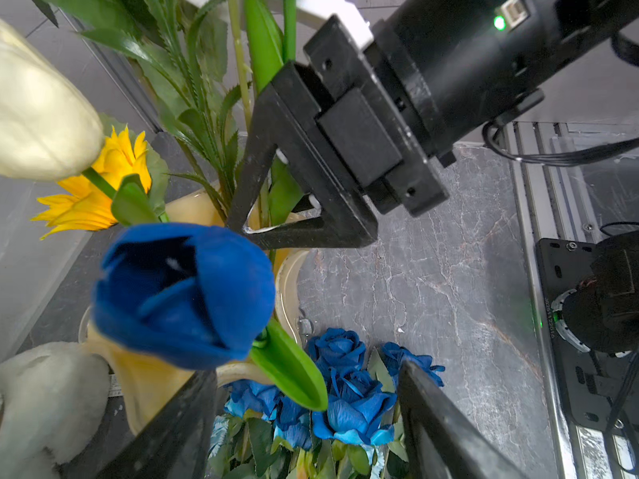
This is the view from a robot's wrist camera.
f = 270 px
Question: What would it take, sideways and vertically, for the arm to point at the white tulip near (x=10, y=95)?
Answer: Left: 8.3 cm / up: 8.6 cm.

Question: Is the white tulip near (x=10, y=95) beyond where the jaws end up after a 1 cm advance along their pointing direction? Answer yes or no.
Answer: Yes.

